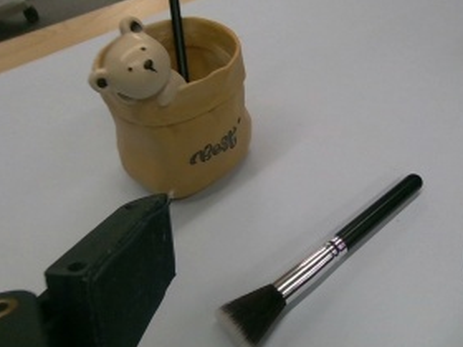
Q1. Width of the pot please.
A1. Roughly 7.0 centimetres

Q2. What's the real length of the pot, longest dimension?
A2. Roughly 10.4 centimetres

Q3. Tell me the distance between the brush seen at x=319, y=261 and the pot seen at x=176, y=109.
A3. Roughly 10.7 centimetres

Q4. Need depth of the brush from the camera.
A4. Roughly 19.2 centimetres

